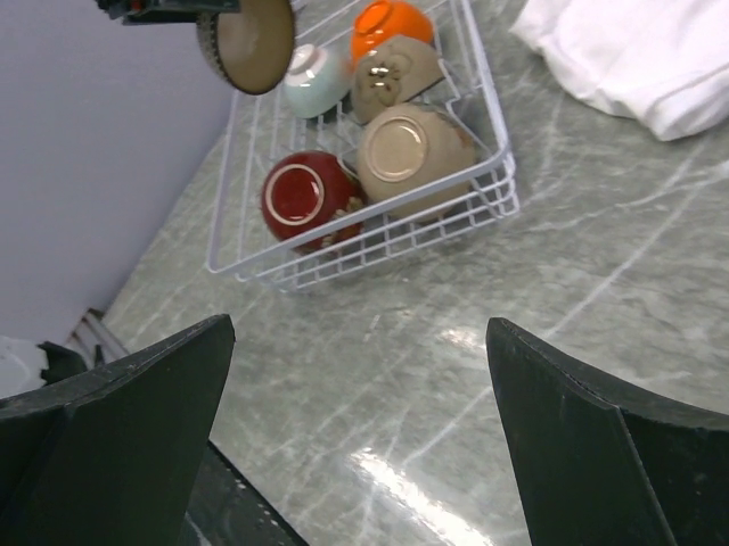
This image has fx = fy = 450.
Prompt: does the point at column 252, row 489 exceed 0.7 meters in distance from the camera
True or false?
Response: false

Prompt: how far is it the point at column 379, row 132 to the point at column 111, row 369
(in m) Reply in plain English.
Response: Straight-line distance, the point at column 379, row 132 to the point at column 111, row 369: 0.339 meters.

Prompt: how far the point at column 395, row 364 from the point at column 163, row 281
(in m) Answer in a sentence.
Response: The distance from the point at column 395, row 364 to the point at column 163, row 281 is 0.448 meters.

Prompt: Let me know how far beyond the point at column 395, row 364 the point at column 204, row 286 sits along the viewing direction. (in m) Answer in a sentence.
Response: With the point at column 395, row 364 set to zero depth, the point at column 204, row 286 sits at 0.210 meters.

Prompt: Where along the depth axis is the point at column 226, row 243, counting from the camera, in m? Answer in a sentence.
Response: By my estimate, the point at column 226, row 243 is 0.649 meters from the camera.

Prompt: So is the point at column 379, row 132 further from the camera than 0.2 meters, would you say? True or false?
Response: true

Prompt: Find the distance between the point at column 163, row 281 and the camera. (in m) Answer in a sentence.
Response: The estimated depth of the point at column 163, row 281 from the camera is 0.696 meters.

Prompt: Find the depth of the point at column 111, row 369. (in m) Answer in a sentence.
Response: The camera sees the point at column 111, row 369 at a depth of 0.096 meters.

